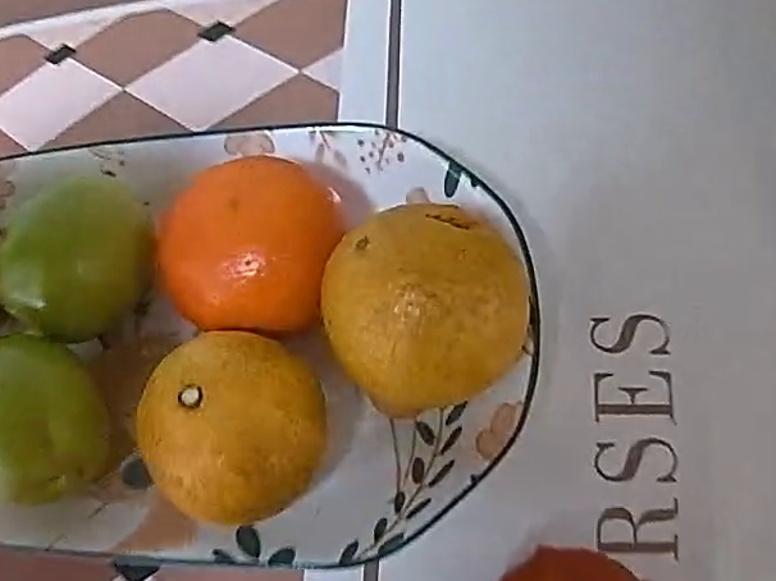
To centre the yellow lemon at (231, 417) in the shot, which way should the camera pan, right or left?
Left

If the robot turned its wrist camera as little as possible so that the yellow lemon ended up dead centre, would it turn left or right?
Left

